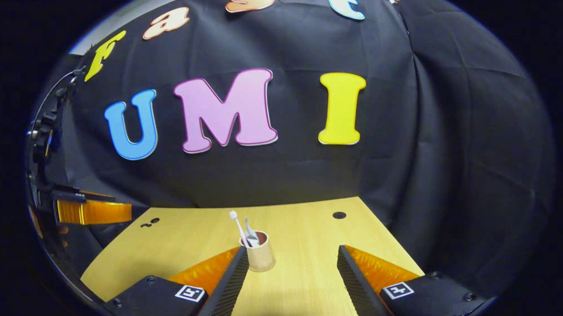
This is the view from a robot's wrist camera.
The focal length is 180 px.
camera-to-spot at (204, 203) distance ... 28.6 inches
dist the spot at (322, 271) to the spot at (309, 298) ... 3.8 inches
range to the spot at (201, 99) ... 21.6 inches
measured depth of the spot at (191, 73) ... 20.0 inches
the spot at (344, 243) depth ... 17.5 inches
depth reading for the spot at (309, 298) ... 10.6 inches
